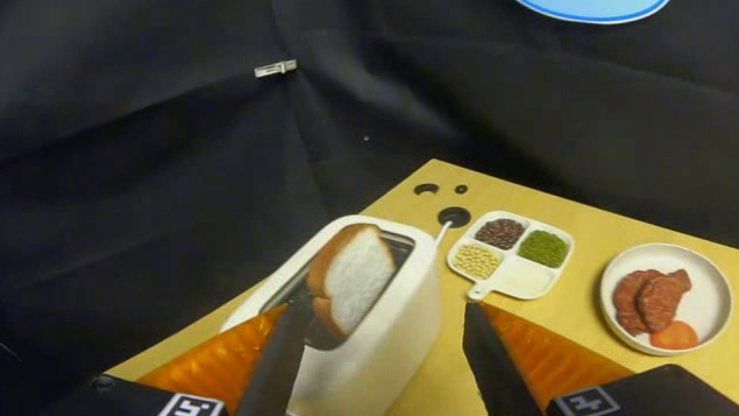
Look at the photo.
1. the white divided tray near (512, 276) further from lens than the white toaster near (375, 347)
Yes
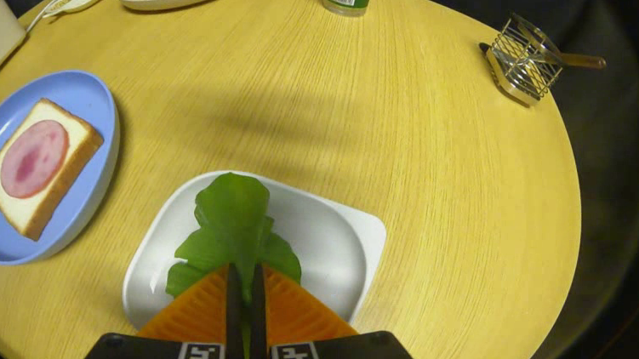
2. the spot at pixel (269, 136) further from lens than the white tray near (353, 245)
Yes
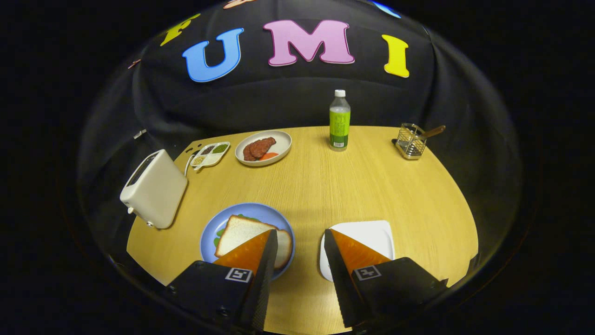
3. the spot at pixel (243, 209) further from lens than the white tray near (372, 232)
Yes
